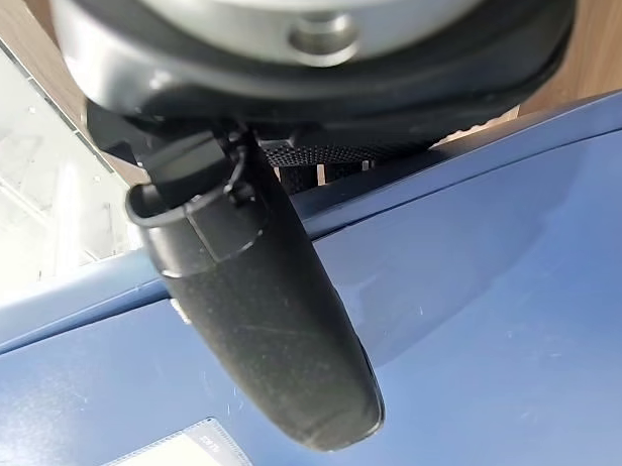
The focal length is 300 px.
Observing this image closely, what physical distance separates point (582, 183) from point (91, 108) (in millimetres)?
143

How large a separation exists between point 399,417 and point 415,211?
0.097m

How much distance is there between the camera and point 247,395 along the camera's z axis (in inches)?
2.88

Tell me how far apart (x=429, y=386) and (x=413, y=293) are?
51mm

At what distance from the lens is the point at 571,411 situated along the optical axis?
0.473ft

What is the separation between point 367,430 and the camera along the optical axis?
0.077 m

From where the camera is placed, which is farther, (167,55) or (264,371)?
(264,371)

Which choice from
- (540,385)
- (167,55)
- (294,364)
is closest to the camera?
(167,55)

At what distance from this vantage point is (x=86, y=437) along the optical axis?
0.396ft

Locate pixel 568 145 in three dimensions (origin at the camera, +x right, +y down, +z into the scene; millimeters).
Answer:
(84, -28, 101)

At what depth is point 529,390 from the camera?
0.450 feet

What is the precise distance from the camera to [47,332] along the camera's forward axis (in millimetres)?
102

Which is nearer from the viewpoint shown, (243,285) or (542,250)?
(243,285)

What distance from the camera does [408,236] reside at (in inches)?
3.99

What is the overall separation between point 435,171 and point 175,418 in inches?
5.31

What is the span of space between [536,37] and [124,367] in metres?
0.140

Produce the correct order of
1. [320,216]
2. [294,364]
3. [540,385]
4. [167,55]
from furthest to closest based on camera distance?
1. [540,385]
2. [320,216]
3. [294,364]
4. [167,55]

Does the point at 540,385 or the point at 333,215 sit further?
the point at 540,385

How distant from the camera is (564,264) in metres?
0.116

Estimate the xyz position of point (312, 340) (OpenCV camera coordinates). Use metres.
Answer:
(0.000, 0.024, 0.067)

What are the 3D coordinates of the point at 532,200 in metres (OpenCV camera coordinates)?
(0.076, -0.011, 0.107)

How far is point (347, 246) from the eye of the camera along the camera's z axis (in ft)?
0.325

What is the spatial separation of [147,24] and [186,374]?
11.0 centimetres
